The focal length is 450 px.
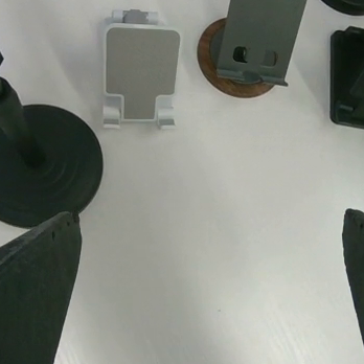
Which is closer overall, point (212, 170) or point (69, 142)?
point (69, 142)

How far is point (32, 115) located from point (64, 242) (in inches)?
11.79

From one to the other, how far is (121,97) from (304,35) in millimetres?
232

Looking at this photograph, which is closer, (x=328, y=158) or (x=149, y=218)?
(x=149, y=218)

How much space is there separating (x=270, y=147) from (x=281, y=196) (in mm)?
50

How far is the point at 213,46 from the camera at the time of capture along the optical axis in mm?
460

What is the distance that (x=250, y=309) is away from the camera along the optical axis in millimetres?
412

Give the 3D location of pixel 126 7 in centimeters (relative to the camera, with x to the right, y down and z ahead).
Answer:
(-5.8, -18.1, 46.8)

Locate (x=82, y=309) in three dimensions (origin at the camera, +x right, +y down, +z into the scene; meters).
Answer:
(-0.083, 0.107, 0.391)

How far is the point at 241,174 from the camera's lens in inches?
17.44

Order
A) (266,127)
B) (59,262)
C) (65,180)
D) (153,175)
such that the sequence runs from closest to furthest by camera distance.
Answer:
(59,262)
(65,180)
(153,175)
(266,127)

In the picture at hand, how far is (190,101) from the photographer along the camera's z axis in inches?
17.87

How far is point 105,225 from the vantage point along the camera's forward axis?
0.41 m

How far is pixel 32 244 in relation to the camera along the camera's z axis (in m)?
0.11

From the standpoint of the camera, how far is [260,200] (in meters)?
0.44

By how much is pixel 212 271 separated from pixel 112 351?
0.11m

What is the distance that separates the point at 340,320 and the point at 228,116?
8.87 inches

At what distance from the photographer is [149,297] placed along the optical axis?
402mm

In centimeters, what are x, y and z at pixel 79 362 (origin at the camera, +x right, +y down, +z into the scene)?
(-8.2, 14.7, 38.1)

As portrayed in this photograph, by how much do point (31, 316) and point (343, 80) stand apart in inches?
17.62

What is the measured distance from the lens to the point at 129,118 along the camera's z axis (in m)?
0.42

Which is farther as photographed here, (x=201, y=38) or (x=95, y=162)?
(x=201, y=38)

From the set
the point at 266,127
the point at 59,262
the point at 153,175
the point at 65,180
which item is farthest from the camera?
the point at 266,127
